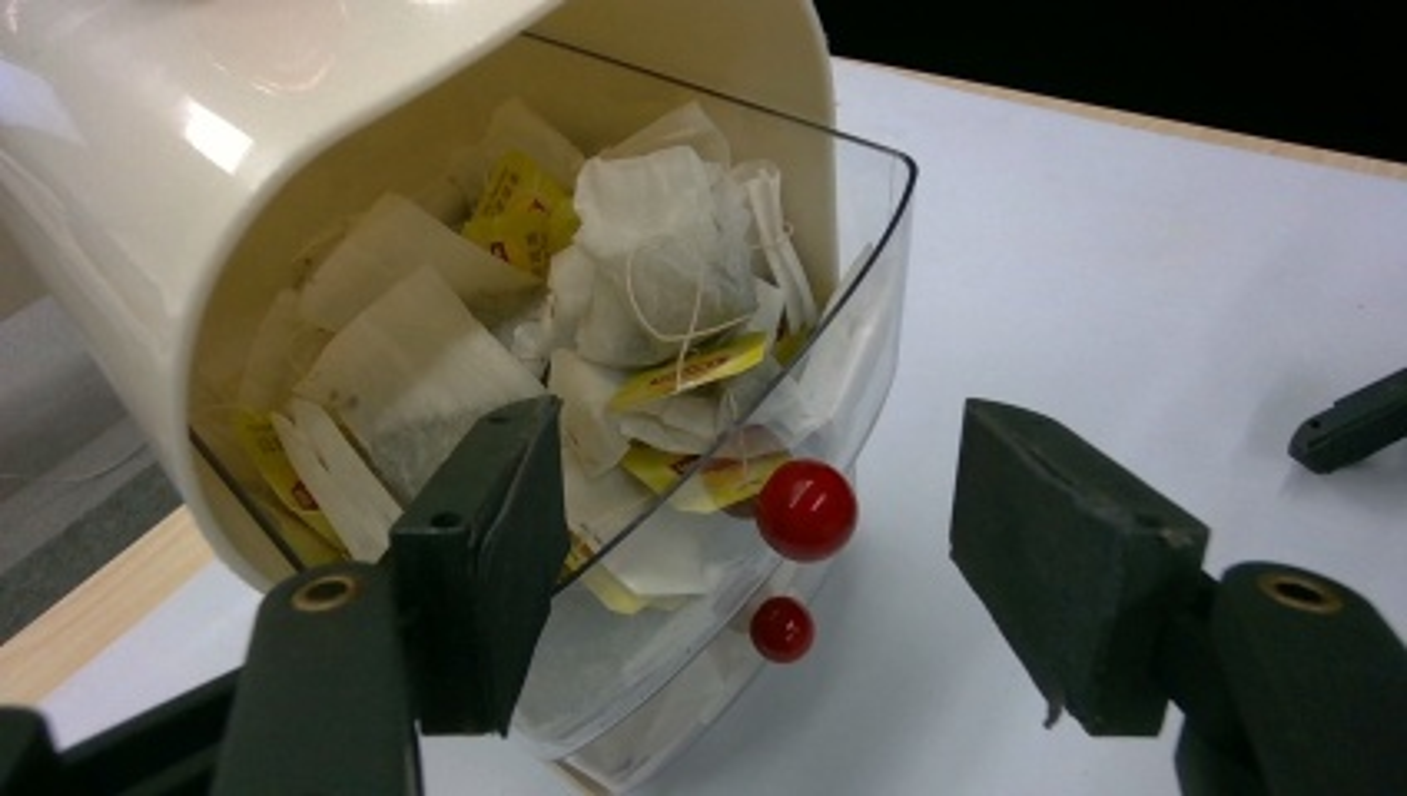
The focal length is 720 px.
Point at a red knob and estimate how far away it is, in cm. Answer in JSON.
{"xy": [784, 625], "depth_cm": 18.7}
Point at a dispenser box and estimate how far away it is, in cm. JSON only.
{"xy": [217, 124], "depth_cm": 8.3}
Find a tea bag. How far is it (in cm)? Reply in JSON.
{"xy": [396, 240], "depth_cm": 16.6}
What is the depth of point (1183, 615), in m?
0.068
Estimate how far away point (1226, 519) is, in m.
0.243
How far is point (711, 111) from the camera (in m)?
0.160
